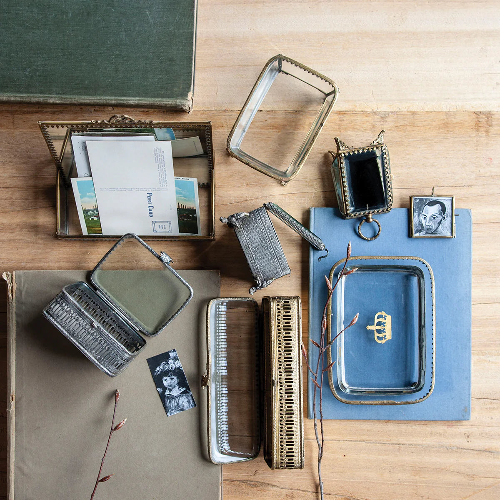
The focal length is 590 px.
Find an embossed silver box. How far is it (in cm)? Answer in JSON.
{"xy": [120, 304], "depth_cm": 59.3}
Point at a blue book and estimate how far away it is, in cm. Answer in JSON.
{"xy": [445, 314], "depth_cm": 62.0}
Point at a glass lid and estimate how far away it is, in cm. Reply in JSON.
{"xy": [234, 380], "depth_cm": 60.5}
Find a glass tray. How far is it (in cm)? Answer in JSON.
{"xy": [382, 331], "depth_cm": 61.9}
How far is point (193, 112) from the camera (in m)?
0.629
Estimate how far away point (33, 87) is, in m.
0.606
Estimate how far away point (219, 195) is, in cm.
62.9
